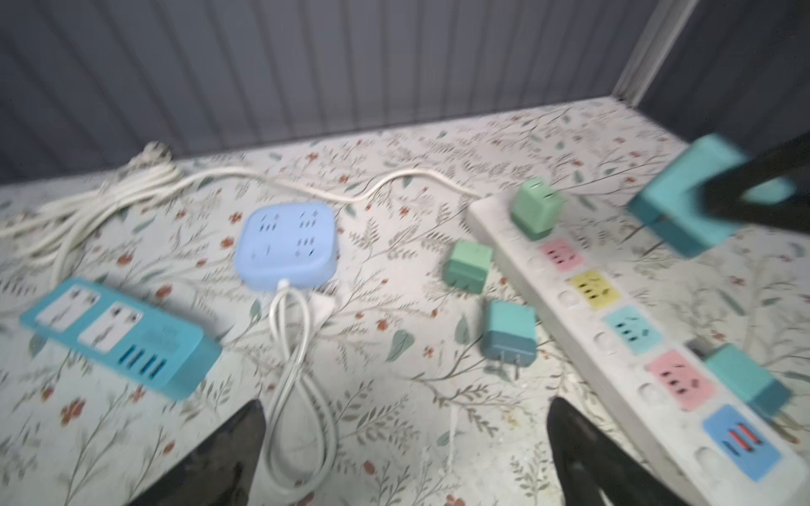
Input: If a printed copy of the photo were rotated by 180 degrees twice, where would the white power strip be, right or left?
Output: Right.
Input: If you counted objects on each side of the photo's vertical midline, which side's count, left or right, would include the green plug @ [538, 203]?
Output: Right.
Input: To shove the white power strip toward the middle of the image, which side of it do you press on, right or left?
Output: Right.
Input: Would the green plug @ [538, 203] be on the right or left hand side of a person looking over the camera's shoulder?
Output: Right.
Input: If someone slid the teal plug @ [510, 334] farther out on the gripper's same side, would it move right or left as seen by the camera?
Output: Right.
